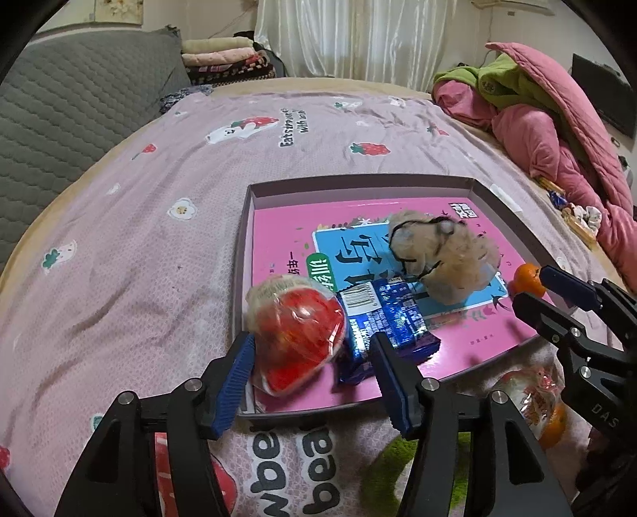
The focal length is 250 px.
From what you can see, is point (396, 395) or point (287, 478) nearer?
point (396, 395)

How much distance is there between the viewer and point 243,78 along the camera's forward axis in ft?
4.17

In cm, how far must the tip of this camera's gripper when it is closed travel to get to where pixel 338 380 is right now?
3.4

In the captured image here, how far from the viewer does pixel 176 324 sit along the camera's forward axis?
0.17 m

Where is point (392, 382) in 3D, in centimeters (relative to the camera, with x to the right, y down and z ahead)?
(2.8, 4.0, 7.9)

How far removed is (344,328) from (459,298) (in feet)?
0.34

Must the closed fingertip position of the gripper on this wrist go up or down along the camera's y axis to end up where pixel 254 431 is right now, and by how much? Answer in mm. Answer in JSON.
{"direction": "down", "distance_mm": 57}

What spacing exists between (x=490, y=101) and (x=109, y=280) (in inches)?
43.64

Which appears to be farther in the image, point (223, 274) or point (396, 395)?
point (223, 274)

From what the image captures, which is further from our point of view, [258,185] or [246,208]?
[258,185]

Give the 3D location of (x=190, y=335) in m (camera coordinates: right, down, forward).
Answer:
(-0.093, 0.047, 0.164)

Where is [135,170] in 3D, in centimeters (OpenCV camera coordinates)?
(-33.2, -19.0, 33.6)

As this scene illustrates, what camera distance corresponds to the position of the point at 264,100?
605mm

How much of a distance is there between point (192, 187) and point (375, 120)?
453 millimetres

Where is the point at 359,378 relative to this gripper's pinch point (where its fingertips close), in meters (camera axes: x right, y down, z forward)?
(0.026, 0.026, 0.002)

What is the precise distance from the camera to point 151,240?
8.43 inches

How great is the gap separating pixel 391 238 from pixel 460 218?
0.16 m

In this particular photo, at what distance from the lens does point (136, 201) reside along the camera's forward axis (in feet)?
0.87

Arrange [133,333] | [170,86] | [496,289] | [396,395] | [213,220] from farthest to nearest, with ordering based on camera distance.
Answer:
[170,86] > [213,220] > [496,289] > [133,333] > [396,395]

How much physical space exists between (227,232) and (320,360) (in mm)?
171

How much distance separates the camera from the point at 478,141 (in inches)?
17.68

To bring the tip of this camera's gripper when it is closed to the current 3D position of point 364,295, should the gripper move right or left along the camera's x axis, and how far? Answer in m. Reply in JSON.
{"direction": "right", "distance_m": 0.032}

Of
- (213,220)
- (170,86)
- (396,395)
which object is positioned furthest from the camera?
(170,86)

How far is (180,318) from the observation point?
0.17 m

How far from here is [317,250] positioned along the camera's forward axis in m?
0.22

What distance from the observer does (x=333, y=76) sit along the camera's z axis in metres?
1.91

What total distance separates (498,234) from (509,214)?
0.108 ft
